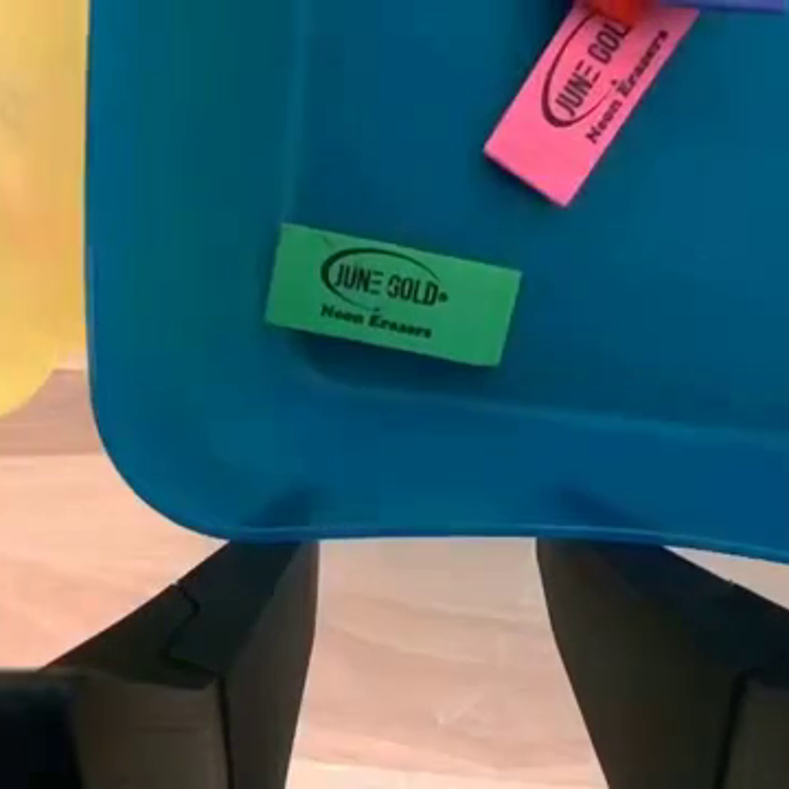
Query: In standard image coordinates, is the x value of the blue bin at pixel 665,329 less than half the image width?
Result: no
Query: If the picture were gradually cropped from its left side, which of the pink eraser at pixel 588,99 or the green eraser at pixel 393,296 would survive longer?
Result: the pink eraser
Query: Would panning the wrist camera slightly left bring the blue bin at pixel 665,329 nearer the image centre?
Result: no
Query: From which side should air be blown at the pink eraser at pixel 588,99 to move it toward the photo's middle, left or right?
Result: right
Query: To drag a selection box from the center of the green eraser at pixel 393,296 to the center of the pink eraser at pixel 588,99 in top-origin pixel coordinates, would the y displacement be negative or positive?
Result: negative
